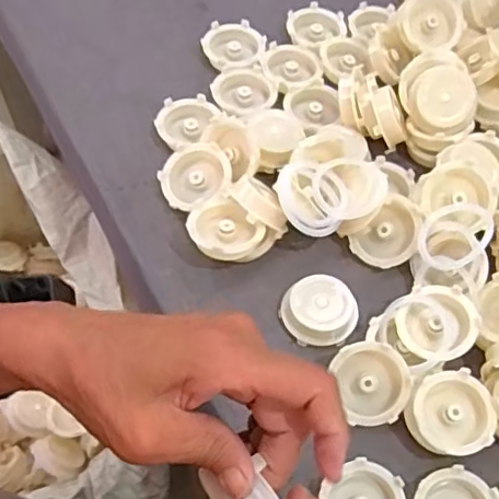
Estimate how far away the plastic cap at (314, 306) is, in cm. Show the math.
Endpoints: (278, 311), (358, 310)
True span ≈ 6.1 cm
Span in pixels = sqrt((358 - 278)^2 + (311 - 310)^2) = 80 px
Focal length ≈ 630 px
Depth = focal length * true span / span in pixels = 630 * 6.1 / 80 = 48.0 cm
